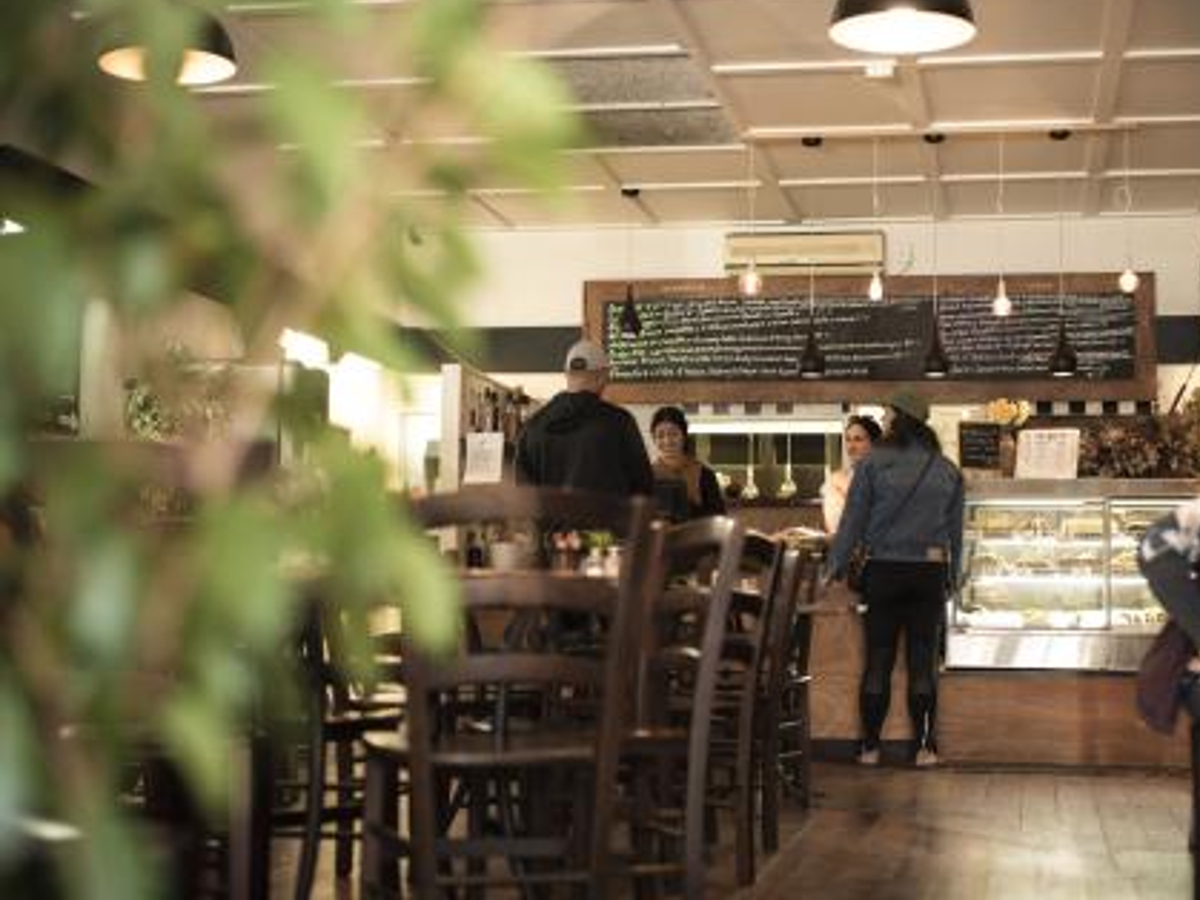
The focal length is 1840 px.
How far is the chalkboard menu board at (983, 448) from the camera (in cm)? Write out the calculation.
Opposite edges: (980, 421), (980, 470)
Real size ≈ 24.2 cm
Size in the image = 470 - 421 = 49 px
Depth = focal length × real size / size in the image = 1840 × 24.2 / 49 = 908.7 cm
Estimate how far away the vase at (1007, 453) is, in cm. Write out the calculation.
Opposite edges: (1007, 428), (1007, 477)
Real size ≈ 24.0 cm
Size in the image = 477 - 428 = 49 px
Depth = focal length × real size / size in the image = 1840 × 24.0 / 49 = 901.2 cm
